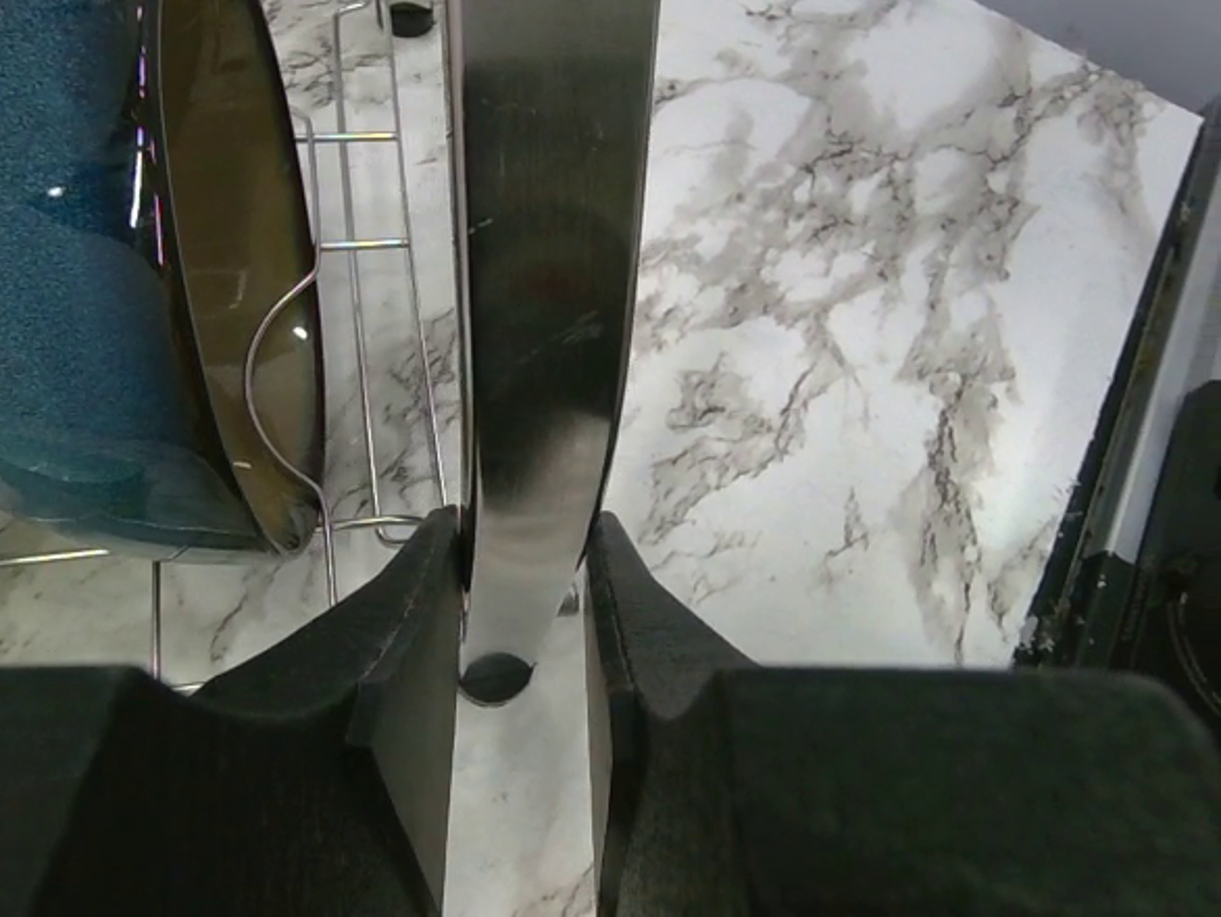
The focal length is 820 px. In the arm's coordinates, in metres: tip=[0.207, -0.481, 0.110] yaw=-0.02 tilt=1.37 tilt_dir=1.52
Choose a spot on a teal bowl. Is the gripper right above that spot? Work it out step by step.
Teal bowl: at (98, 217)
Where the gripper would land: (524, 530)
Gap right in the picture ≈ -0.058 m
Gap up in the picture ≈ 0.016 m
Picture right, in the arm's axes = (cos(yaw), sin(yaw)) = (cos(-0.02), sin(-0.02)) = (1.000, -0.020)
Picture up, in the arm's axes = (-sin(yaw), cos(yaw)) = (0.020, 1.000)
Move = gap right · picture right + gap up · picture up = -0.058 · (1.000, -0.020) + 0.016 · (0.020, 1.000) = (-0.058, 0.017) m
Goal = tip + move = (0.207, -0.481) + (-0.058, 0.017) = (0.149, -0.464) m
Length of the move = √((-0.058)² + 0.017²) = 0.060 m
Lined up (within 0.02 m)? 0.060 ≥ 0.02, so no
